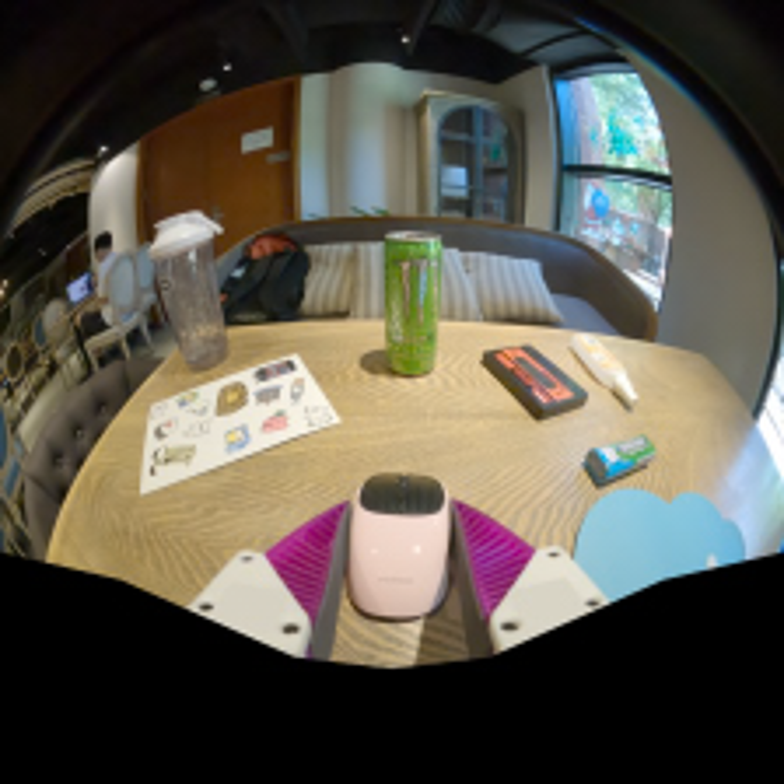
If a photographer sorted just the mouse and the green bottle at <411, 281> into near and far layers, would the mouse go in the background or the foreground? the foreground
If a point cloud filter discards everything beyond a cutoff distance, which of the mouse or the green bottle at <411, 281> could survive while the other is cut? the mouse
